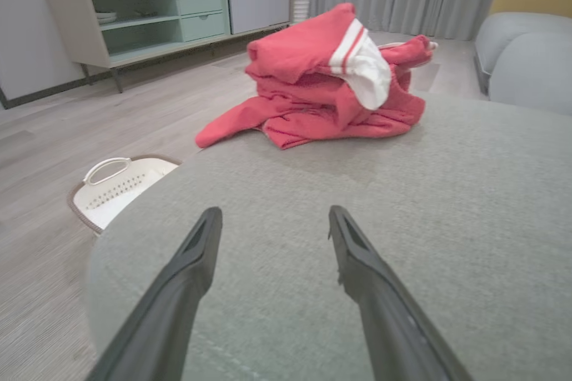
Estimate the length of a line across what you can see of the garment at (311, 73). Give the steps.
Physical size ≈ 12.5 cm
Opposite edges: (306, 21), (319, 138)
Size in the image = sqrt((319 - 306)^2 + (138 - 21)^2) = 118 px
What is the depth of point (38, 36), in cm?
137.4
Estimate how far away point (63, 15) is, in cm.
136.3
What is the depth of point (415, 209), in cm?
20.2
